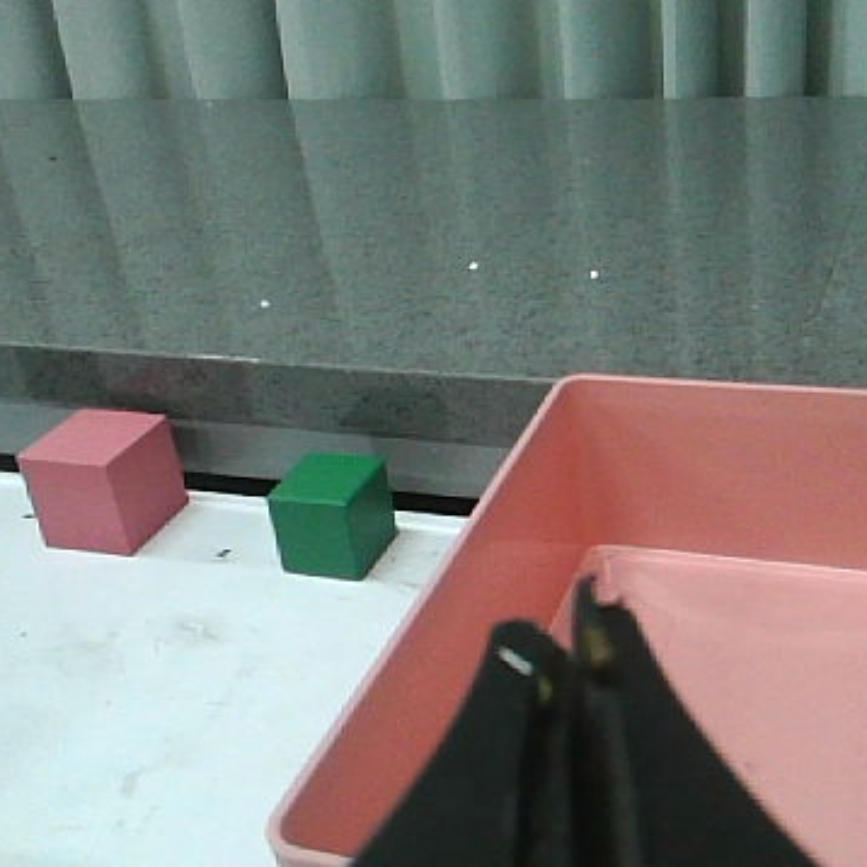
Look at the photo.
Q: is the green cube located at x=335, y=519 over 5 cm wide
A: yes
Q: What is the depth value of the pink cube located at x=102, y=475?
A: 66.2 cm
